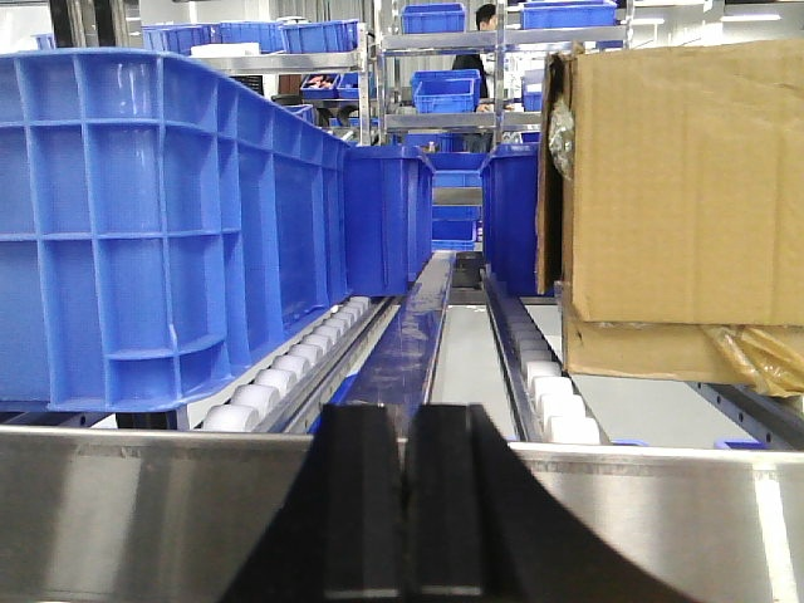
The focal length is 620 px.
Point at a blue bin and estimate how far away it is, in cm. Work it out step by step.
Pixel: (386, 179)
Opposite edges: (388, 147), (388, 294)
Size in the image = 294 - 147 = 147 px
Physical size: about 16.5 cm
Distance = focal length * physical size / size in the image = 620 * 16.5 / 147 = 69.6 cm
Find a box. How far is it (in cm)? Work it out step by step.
Pixel: (668, 238)
Opposite edges: (670, 48), (670, 377)
Size in the image = 377 - 48 = 329 px
Physical size: about 18.8 cm
Distance = focal length * physical size / size in the image = 620 * 18.8 / 329 = 35.4 cm
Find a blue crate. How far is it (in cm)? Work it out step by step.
Pixel: (171, 200)
Opposite edges: (173, 54), (173, 407)
Size in the image = 407 - 54 = 353 px
Physical size: about 15.9 cm
Distance = focal length * physical size / size in the image = 620 * 15.9 / 353 = 27.9 cm
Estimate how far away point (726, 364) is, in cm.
36.0
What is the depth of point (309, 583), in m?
0.069
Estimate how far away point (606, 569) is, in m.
0.069
